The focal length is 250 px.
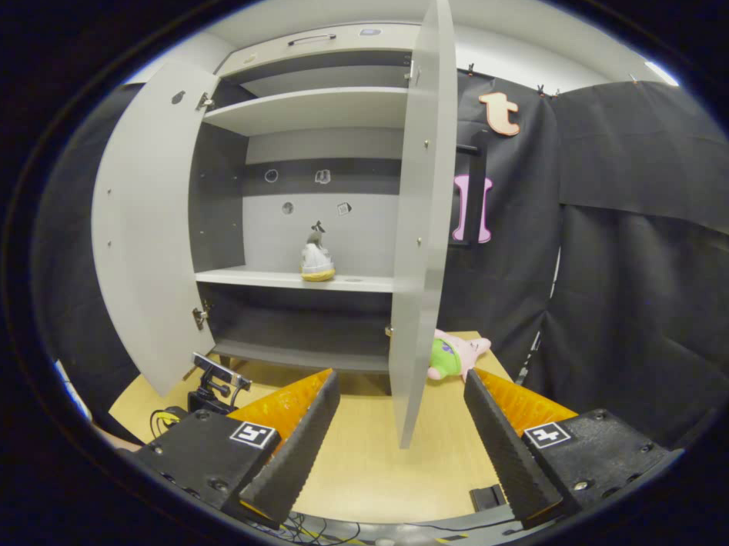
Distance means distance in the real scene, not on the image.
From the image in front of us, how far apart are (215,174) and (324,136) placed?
0.338 meters

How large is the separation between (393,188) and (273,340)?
1.879ft

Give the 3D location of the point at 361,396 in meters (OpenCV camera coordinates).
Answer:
(-0.018, 0.347, 0.544)

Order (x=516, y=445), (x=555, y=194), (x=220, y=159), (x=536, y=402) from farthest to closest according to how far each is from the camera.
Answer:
1. (x=555, y=194)
2. (x=220, y=159)
3. (x=536, y=402)
4. (x=516, y=445)

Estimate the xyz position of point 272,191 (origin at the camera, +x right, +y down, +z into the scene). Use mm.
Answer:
(-288, -283, 685)

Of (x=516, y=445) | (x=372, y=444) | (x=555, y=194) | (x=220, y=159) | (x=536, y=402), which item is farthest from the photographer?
(x=555, y=194)

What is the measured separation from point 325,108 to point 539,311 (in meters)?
1.229

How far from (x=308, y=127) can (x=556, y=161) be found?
3.453ft

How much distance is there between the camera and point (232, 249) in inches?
26.59

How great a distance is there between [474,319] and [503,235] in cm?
43.7

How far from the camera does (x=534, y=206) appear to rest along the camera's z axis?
0.837m

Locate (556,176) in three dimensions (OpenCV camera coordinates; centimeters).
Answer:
(84.1, -51.5, 77.6)

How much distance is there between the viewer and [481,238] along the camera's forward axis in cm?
90.1

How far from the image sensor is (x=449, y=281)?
966 mm

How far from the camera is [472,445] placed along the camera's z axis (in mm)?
354

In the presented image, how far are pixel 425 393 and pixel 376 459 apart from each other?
0.251 m

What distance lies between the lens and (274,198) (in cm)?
69.2

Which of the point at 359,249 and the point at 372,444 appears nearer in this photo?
the point at 372,444

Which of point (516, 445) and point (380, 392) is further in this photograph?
point (380, 392)

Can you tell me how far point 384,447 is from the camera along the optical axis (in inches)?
15.07

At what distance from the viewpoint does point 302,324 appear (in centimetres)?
68.5

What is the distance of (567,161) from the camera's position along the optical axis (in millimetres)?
694

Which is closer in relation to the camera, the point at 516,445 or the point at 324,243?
the point at 516,445
